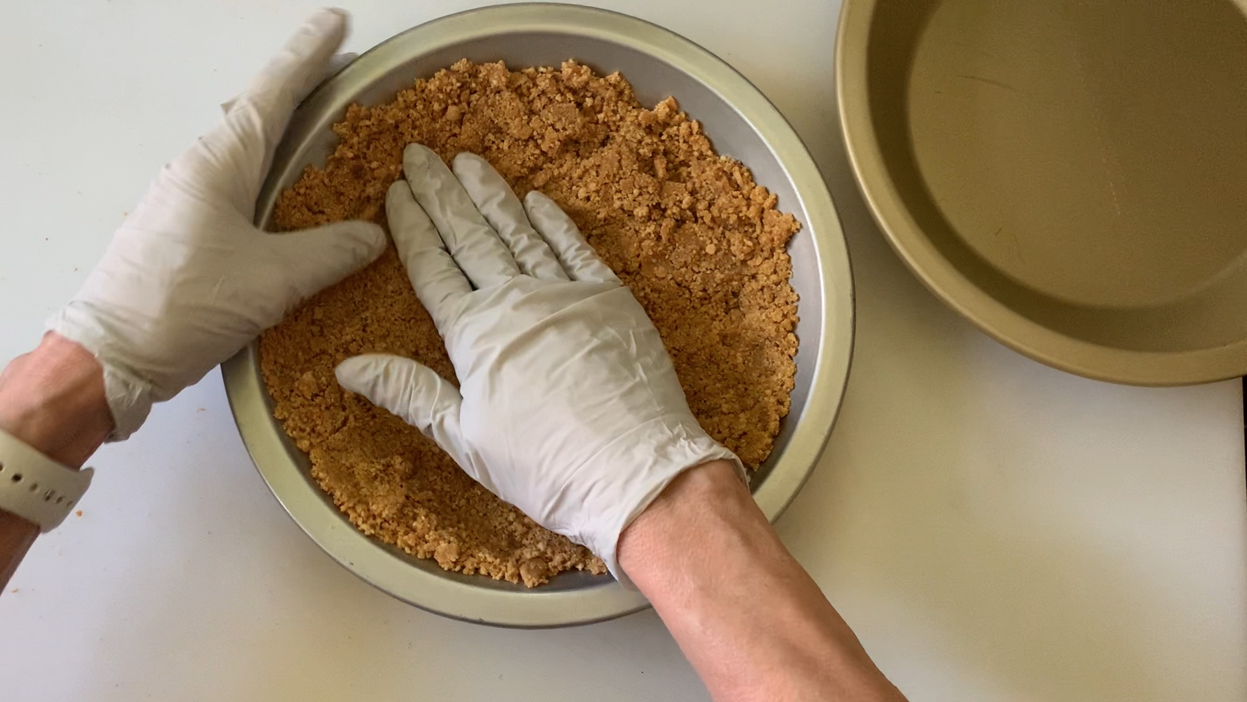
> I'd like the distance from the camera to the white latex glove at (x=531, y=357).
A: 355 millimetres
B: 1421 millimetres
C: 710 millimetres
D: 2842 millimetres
A
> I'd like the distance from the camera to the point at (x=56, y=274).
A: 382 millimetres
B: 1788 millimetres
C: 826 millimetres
A
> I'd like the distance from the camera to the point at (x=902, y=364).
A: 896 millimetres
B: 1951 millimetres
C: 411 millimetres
C
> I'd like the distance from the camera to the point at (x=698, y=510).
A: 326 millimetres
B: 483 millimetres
A
